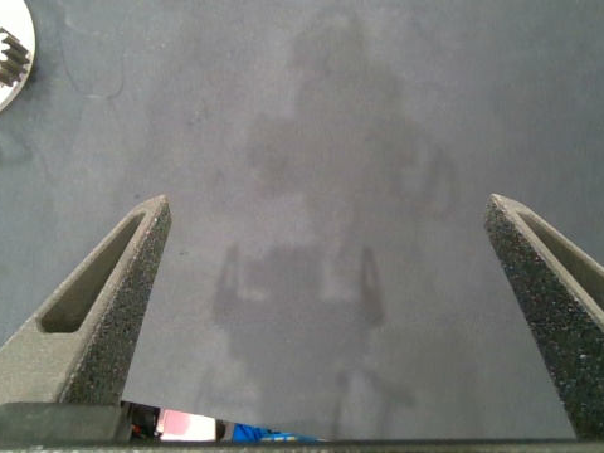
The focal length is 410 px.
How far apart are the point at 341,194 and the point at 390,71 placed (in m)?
0.11

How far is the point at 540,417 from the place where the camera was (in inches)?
13.05

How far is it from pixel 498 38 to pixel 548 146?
9.8cm

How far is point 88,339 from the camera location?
0.243 feet

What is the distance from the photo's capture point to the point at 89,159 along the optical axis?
317 mm

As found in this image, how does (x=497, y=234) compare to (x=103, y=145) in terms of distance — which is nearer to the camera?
(x=497, y=234)

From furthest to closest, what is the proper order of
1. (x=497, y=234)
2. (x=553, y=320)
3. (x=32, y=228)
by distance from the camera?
1. (x=32, y=228)
2. (x=497, y=234)
3. (x=553, y=320)

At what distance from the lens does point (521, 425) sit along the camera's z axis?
33.0 cm

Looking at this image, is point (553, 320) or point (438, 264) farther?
point (438, 264)

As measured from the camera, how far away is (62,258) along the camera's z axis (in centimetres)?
31.3

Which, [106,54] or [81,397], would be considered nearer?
[81,397]

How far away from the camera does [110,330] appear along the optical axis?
8.2cm

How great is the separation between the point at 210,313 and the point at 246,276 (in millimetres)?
40

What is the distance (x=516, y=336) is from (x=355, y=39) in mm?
273

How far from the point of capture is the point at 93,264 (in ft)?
0.30

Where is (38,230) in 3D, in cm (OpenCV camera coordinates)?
(-20.7, 0.3, 31.3)

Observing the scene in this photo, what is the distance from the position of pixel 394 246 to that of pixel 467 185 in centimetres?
7.7

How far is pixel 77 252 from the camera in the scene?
0.31 meters

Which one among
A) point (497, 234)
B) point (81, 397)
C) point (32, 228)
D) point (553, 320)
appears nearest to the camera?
point (81, 397)

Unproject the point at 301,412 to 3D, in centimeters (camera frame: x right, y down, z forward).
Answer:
(-0.1, 14.6, 32.1)

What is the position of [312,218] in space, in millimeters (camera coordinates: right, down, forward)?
(8, -7, 326)

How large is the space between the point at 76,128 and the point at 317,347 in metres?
0.26

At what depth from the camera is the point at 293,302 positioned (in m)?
0.32
